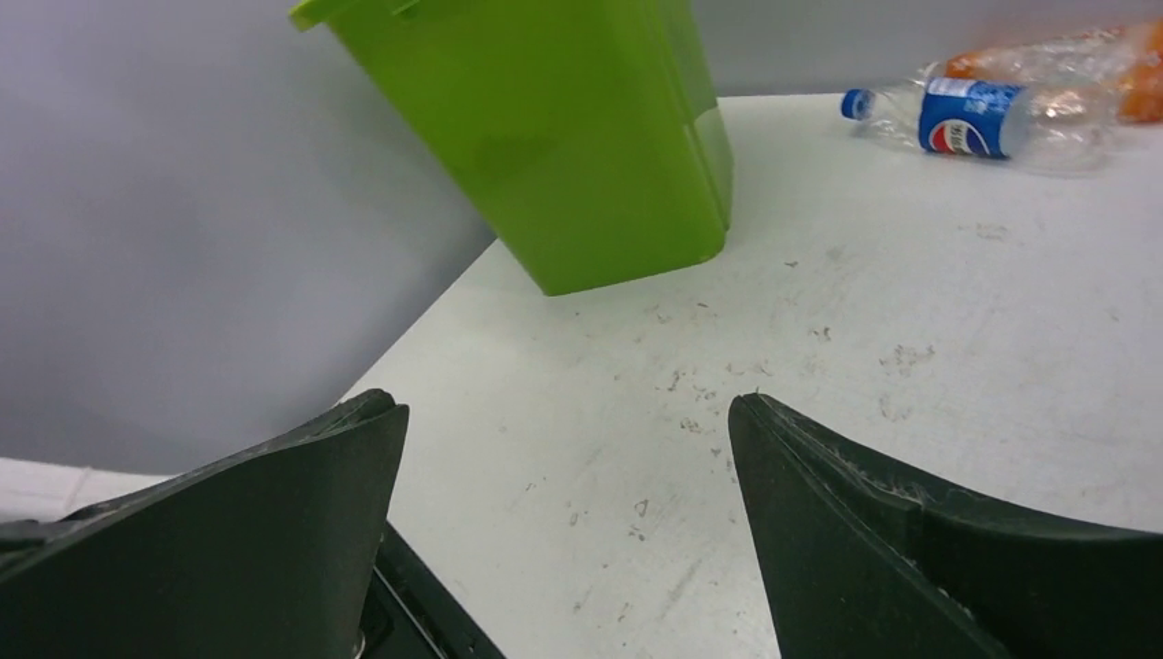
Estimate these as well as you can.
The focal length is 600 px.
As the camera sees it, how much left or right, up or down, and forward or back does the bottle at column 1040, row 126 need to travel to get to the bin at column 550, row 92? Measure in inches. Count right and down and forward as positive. (-16.4, -1.0, -0.1)
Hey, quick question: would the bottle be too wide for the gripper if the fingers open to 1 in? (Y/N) Y
